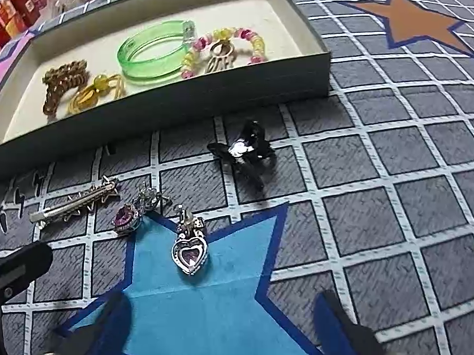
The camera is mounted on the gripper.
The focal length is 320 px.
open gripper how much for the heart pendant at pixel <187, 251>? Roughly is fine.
Close to 2 centimetres.
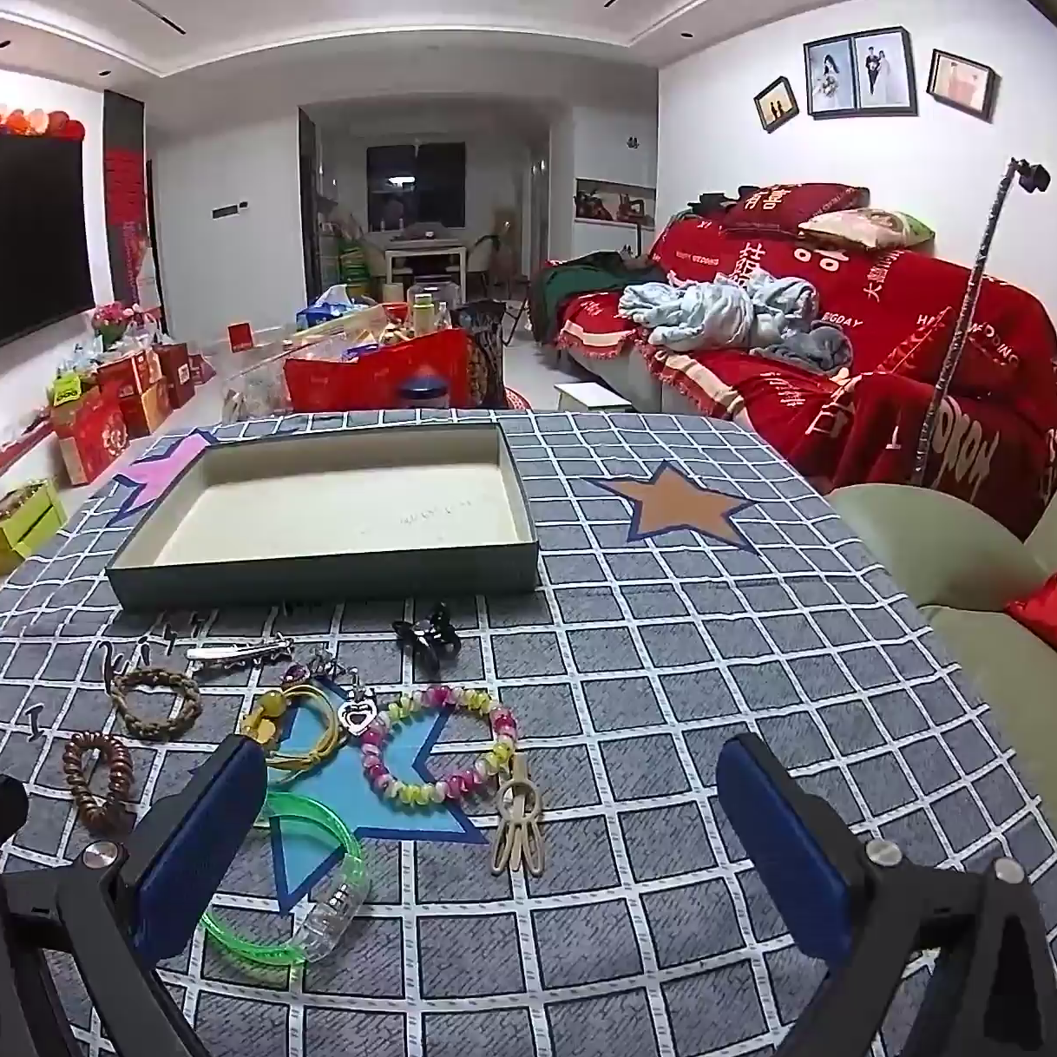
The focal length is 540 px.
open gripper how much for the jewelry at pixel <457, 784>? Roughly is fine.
Close to 7 centimetres.
